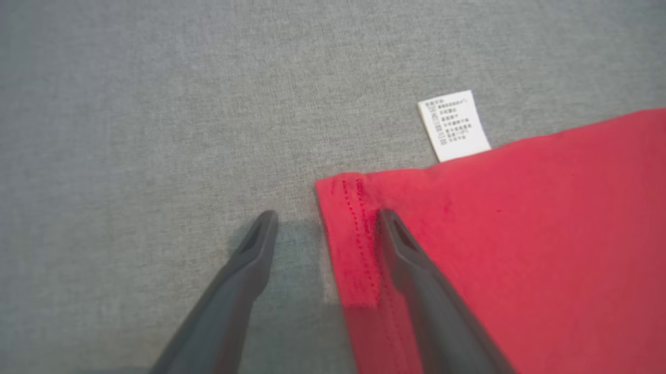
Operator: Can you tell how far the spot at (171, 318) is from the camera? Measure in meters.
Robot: Roughly 0.091 m
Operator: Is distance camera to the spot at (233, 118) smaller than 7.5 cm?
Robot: No
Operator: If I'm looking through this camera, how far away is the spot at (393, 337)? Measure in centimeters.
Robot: Roughly 9.7 cm
